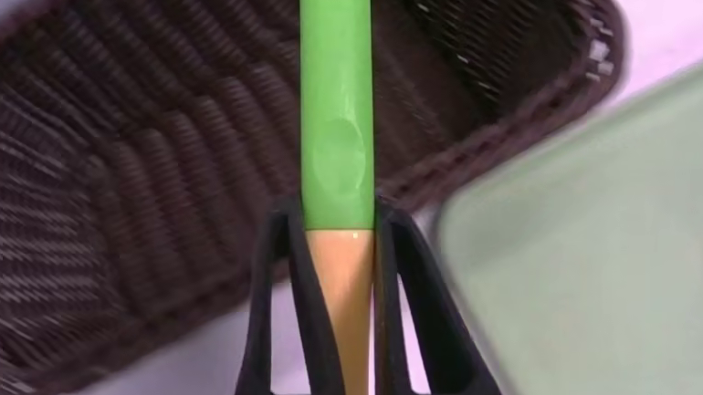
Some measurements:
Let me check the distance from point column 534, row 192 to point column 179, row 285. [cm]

About 19.4 cm, straight-line.

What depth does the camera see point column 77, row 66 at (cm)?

Maybe 31.5 cm.

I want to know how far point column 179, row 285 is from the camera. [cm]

It's roughly 31.5 cm from the lens.

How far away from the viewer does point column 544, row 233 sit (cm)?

It's 30.0 cm away.

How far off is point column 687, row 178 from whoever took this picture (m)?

Around 0.295 m.

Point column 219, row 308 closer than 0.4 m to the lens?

yes

